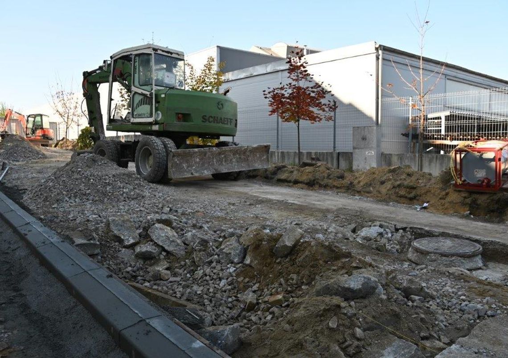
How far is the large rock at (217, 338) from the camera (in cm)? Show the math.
Endpoints: (197, 331), (240, 331)
Actual size ≈ 31.9 cm
Size in pixels = 240 - 197 = 43 px
Focal length ≈ 420 px
Depth = focal length * actual size / size in pixels = 420 * 31.9 / 43 = 311.6 cm
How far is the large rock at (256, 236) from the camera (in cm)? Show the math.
Endpoints: (240, 243), (268, 231)
Actual size ≈ 36.6 cm
Size in pixels = sqrt((268 - 240)^2 + (243 - 231)^2) = 30 px
Depth = focal length * actual size / size in pixels = 420 * 36.6 / 30 = 512.4 cm
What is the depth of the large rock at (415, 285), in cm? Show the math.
Endpoints: (392, 277), (432, 298)
Actual size ≈ 39.8 cm
Size in pixels = sqrt((432 - 392)^2 + (298 - 277)^2) = 45 px
Depth = focal length * actual size / size in pixels = 420 * 39.8 / 45 = 371.5 cm
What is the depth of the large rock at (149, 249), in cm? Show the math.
Endpoints: (134, 255), (160, 248)
Actual size ≈ 31.9 cm
Size in pixels = sqrt((160 - 134)^2 + (255 - 248)^2) = 27 px
Depth = focal length * actual size / size in pixels = 420 * 31.9 / 27 = 496.2 cm
